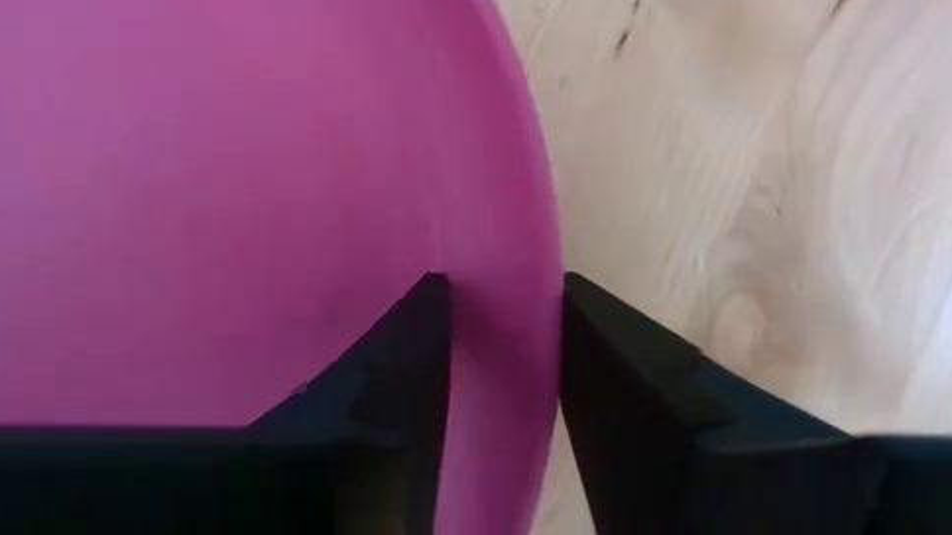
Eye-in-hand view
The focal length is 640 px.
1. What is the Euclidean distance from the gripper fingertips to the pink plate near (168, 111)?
roughly 6.3 centimetres
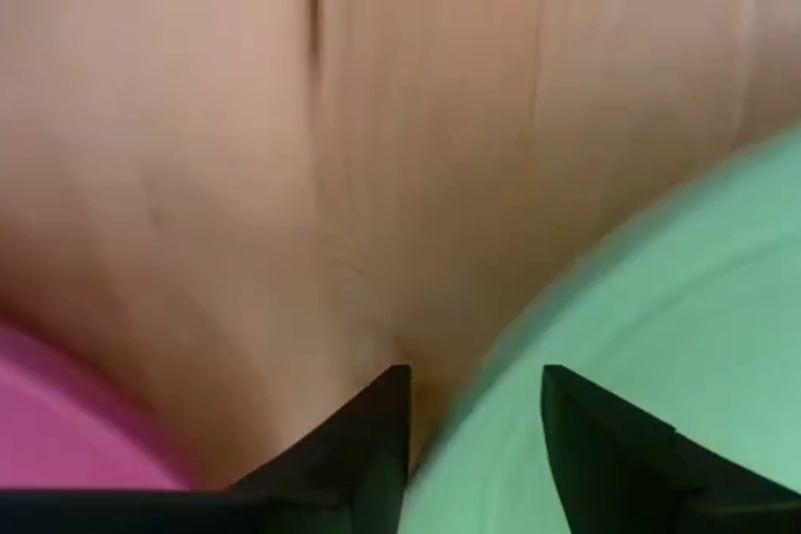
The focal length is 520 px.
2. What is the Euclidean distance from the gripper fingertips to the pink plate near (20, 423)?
roughly 10.1 centimetres
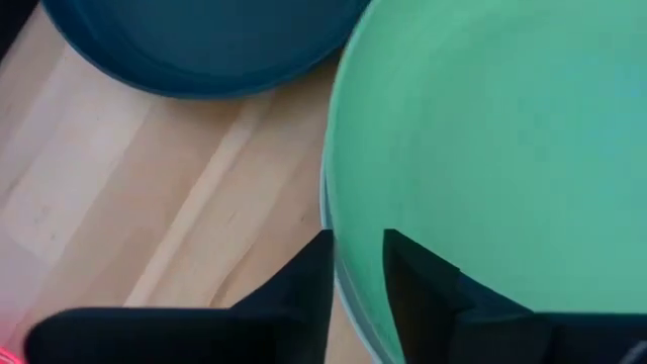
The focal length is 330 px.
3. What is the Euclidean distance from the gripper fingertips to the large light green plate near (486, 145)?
roughly 9.7 centimetres
